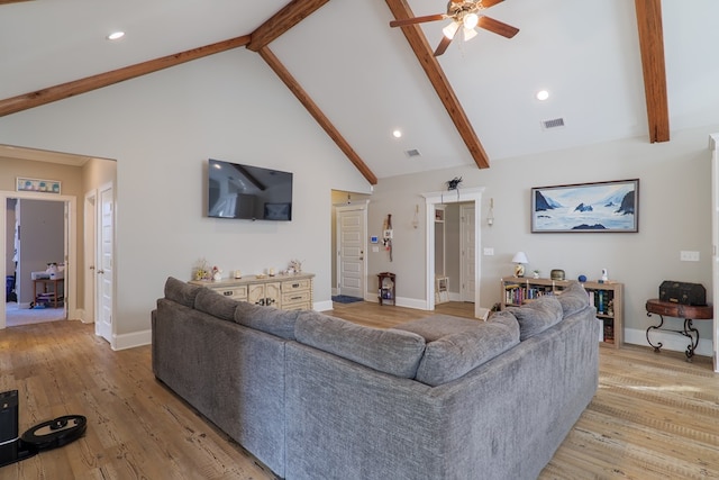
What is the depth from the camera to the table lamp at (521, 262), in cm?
561.7
